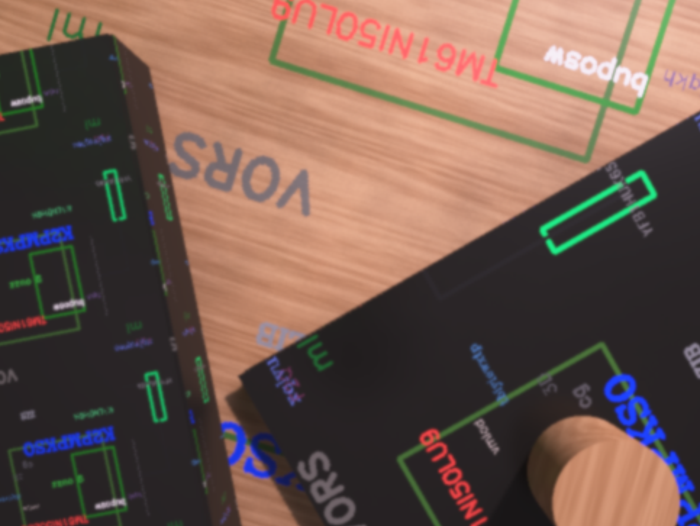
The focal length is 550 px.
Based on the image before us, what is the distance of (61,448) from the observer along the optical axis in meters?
0.17

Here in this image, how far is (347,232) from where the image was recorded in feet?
0.66

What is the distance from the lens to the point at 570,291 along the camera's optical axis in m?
0.18

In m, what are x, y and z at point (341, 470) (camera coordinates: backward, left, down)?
(-0.187, 0.003, 0.072)

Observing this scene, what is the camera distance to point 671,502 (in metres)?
0.16

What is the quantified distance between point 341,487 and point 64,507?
0.09m

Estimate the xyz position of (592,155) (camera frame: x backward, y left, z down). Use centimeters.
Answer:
(-19.6, -8.8, -3.9)

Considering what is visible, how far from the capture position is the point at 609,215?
185 millimetres

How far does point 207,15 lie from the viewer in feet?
0.67

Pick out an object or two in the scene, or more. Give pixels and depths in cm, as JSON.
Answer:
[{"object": "book", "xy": [574, 323], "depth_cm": 18.5}, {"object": "cylinder", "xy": [603, 490], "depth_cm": 15.7}]

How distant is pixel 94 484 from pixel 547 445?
0.15 meters

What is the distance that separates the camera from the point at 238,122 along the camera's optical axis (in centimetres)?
20.2

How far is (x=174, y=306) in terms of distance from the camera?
0.18 metres

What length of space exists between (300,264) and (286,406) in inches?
2.00

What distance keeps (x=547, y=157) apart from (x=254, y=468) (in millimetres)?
156
